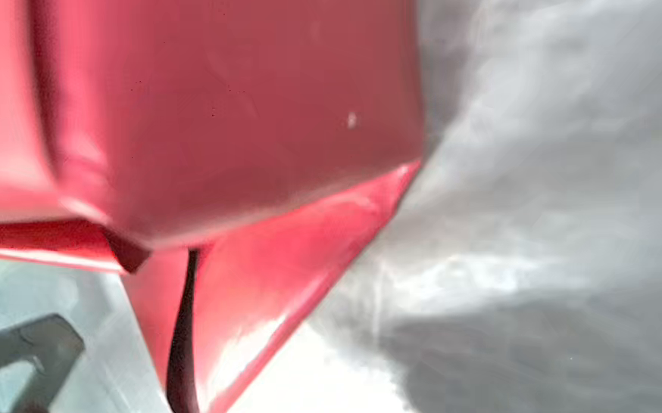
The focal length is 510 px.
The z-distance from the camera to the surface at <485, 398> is 10 centimeters.
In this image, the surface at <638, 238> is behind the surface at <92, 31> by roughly 4 centimeters.
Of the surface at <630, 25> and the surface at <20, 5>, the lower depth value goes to the surface at <20, 5>.
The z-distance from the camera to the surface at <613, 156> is 9 centimeters.
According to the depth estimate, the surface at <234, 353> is 13 centimeters from the camera.
